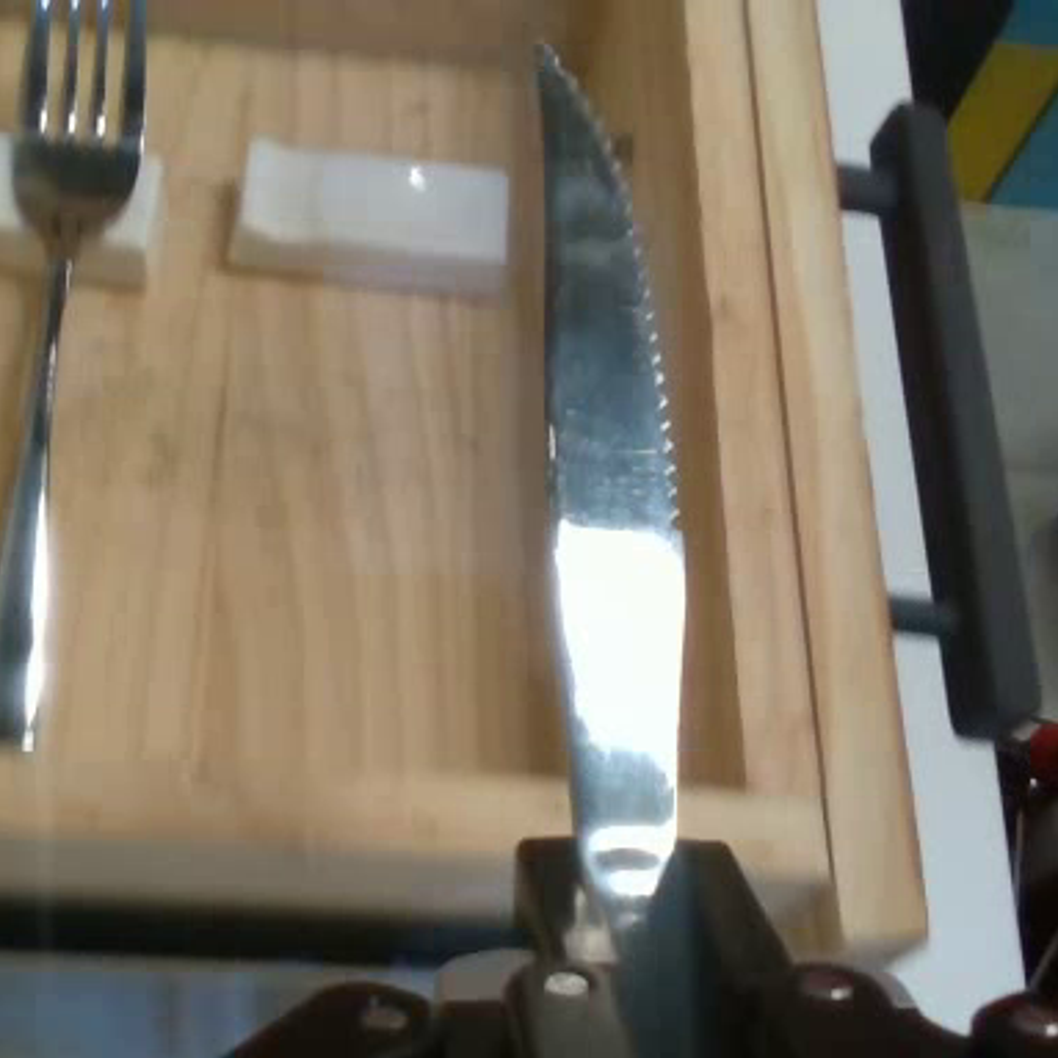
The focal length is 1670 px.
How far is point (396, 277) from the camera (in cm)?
45.4
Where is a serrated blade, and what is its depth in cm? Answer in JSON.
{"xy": [614, 495], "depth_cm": 18.6}
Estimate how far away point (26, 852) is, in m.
0.300
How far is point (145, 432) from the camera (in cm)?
43.2
